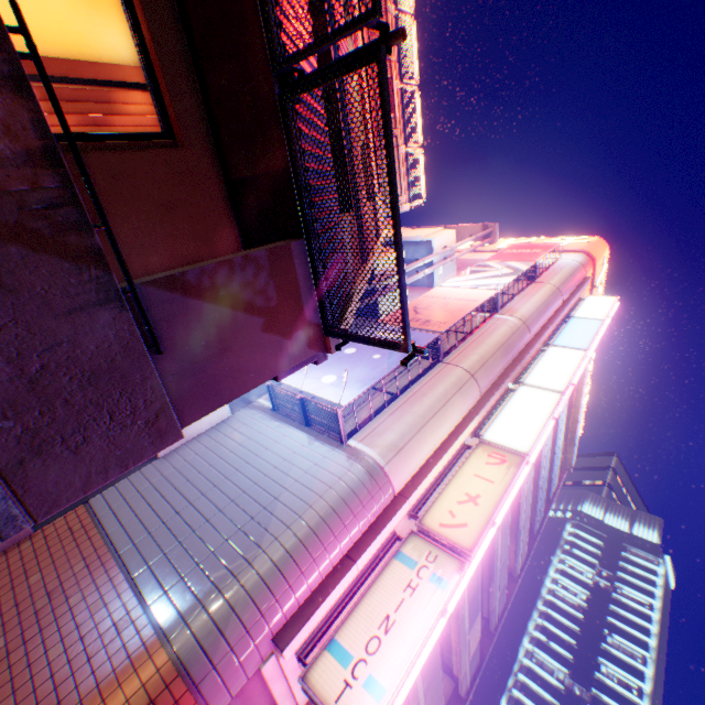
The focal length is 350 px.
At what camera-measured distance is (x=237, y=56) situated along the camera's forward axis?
3.37m

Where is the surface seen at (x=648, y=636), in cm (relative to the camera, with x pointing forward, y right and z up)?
(4644, 3896, -3737)

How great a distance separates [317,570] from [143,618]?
2698 mm

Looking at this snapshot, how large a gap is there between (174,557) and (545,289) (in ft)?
54.7

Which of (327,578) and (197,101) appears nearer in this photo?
(197,101)

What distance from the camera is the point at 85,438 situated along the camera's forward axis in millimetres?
2508

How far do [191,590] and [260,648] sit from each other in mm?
1394

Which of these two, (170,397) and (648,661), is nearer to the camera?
(170,397)

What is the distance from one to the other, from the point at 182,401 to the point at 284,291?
57.7 inches

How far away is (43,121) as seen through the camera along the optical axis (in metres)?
2.07

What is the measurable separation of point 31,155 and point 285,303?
215 centimetres

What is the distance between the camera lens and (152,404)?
2.81 metres

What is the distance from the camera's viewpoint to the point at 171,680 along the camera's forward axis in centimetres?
472

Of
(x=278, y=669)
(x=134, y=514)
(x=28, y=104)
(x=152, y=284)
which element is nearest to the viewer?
(x=28, y=104)

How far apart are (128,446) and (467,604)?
1483cm

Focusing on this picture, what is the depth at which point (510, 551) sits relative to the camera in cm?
1903

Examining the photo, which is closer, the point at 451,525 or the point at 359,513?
the point at 359,513

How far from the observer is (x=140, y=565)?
20.1ft

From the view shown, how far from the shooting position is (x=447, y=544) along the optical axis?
7594mm

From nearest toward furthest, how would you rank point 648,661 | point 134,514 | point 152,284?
point 152,284 < point 134,514 < point 648,661

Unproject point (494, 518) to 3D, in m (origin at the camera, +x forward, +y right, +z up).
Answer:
(8.05, 3.23, -3.79)

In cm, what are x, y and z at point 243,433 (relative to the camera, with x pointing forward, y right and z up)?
(922, -284, -212)

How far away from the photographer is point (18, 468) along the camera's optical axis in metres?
2.26
